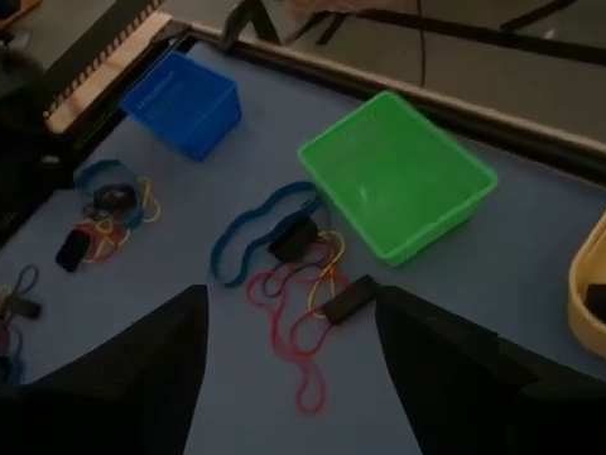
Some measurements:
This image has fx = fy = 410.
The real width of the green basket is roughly 119 mm.
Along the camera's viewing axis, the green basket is 418 mm out.
